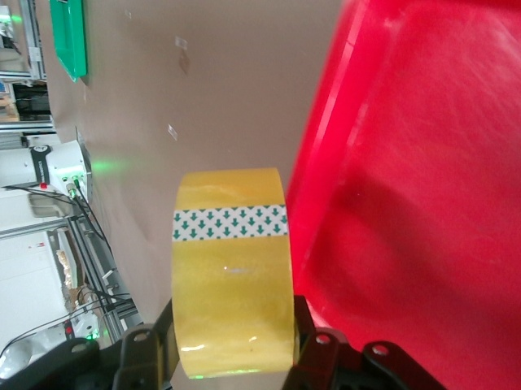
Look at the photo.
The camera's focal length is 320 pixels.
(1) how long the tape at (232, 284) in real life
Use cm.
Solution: 8.9 centimetres
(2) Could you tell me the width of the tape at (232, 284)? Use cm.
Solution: 4.5 centimetres
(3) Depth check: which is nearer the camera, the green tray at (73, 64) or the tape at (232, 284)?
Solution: the tape
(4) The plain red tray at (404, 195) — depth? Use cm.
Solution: 21.2 centimetres
